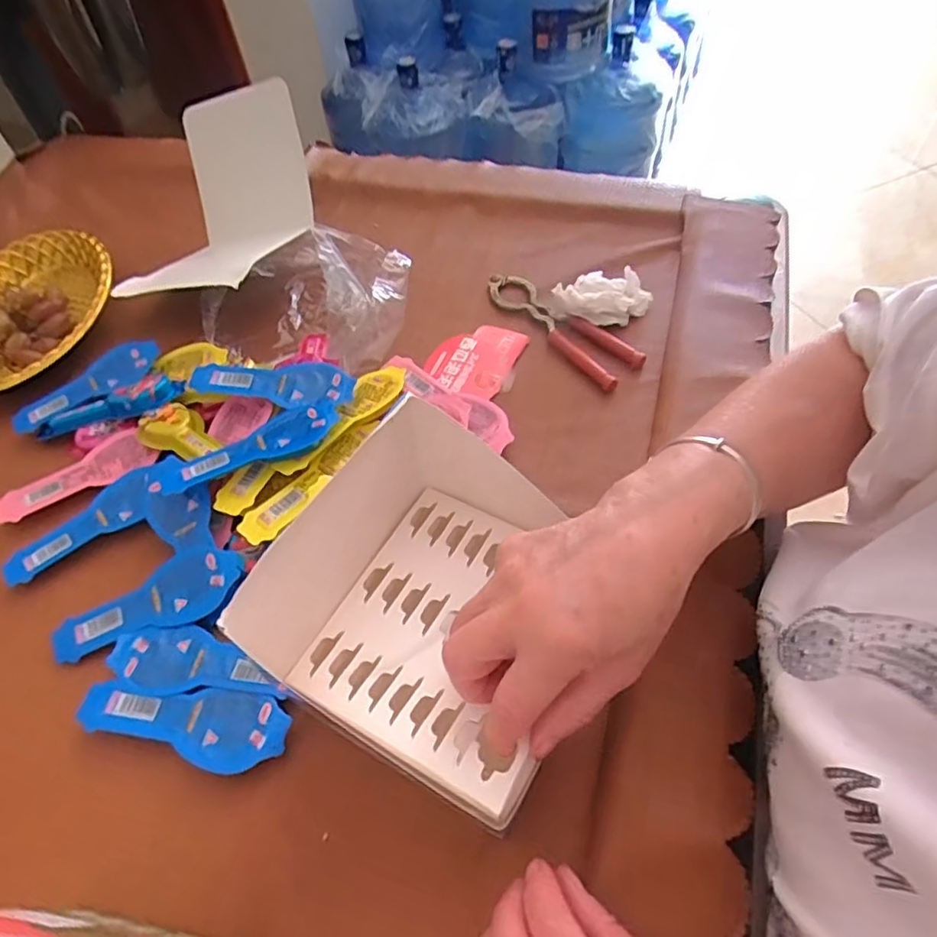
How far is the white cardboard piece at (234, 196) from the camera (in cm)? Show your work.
Endpoints: (236, 90), (236, 289)
Physical size ≈ 18.7 cm
Size in pixels = 289 - 90 = 199 px
Focal length ≈ 600 px
Depth = focal length · physical size / size in pixels = 600 · 18.7 / 199 = 56.4 cm
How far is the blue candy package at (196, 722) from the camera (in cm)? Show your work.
Endpoints: (75, 715), (287, 738)
Physical size ≈ 12.3 cm
Size in pixels = √((287 - 75)² + (738 - 715)²) = 213 px
Depth = focal length · physical size / size in pixels = 600 · 12.3 / 213 = 34.6 cm
